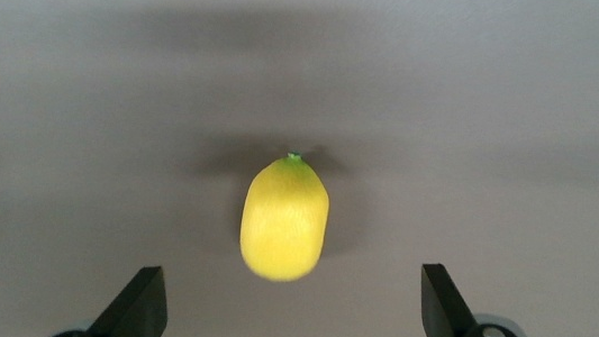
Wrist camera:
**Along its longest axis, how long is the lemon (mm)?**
86 millimeters.

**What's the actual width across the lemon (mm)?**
55 millimeters wide.

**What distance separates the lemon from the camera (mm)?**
That's 272 millimeters.

